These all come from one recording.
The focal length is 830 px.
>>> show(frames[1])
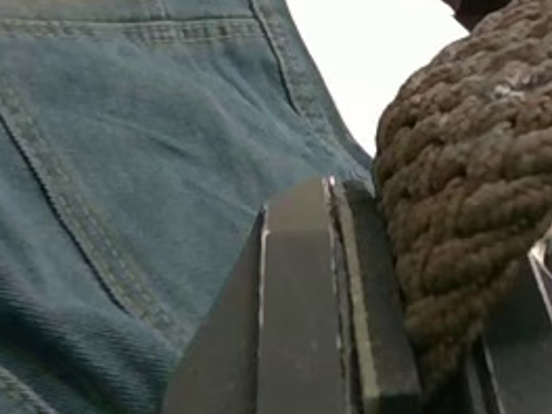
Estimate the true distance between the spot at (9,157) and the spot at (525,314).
Around 21.5 cm, point to point.

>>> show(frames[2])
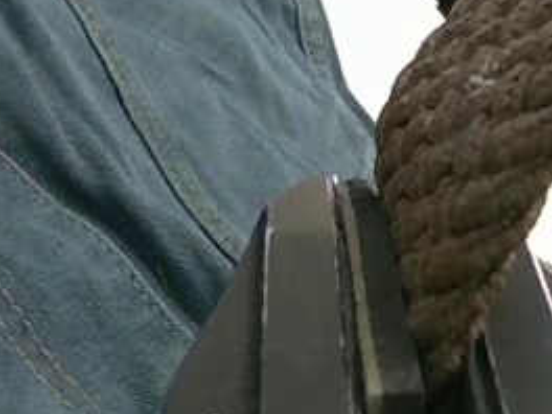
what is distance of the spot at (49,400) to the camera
I'd estimate 18.3 cm.

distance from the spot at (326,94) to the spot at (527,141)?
Estimated: 34.7 cm.

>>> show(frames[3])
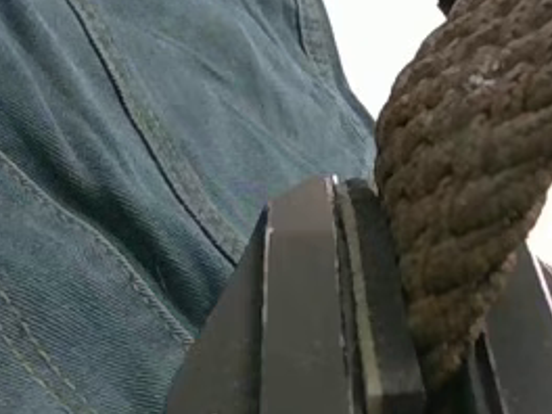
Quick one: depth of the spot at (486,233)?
Its depth is about 6.3 cm.

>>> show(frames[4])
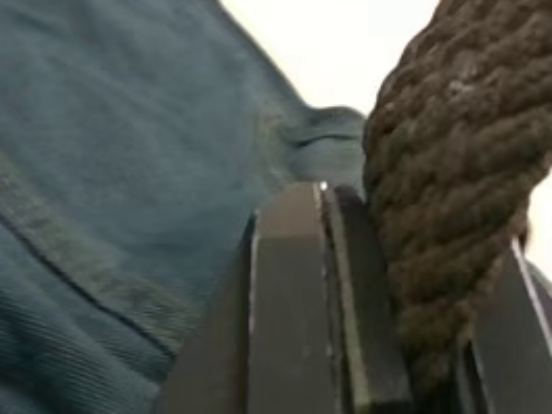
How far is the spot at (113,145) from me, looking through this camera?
Depth: 26.2 cm.

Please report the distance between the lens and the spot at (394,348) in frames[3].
It's about 6.3 cm away.

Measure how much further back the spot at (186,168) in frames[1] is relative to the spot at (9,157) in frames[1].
I'd say 5.1 cm.

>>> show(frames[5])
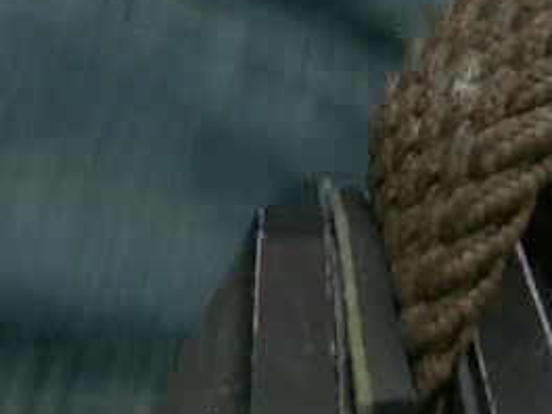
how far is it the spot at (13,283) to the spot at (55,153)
It comes to 2.1 cm.

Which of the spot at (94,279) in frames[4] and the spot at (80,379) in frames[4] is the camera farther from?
Farther: the spot at (94,279) in frames[4]

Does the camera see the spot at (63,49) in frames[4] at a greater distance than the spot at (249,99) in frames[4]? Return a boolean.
False

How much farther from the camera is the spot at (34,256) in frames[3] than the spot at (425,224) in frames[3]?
Approximately 13.5 cm.

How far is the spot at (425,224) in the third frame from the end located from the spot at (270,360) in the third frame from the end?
Roughly 1.7 cm in a straight line.

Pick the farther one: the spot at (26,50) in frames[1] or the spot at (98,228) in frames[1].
The spot at (26,50) in frames[1] is more distant.

